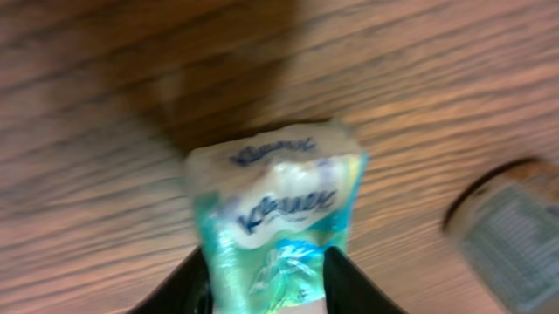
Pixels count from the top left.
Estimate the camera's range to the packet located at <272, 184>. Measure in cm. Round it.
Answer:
about 8 cm
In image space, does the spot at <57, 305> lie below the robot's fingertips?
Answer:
yes
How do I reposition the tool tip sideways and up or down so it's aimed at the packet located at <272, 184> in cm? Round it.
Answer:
0 cm left, 3 cm up
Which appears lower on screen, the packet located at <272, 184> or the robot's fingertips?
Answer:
the robot's fingertips
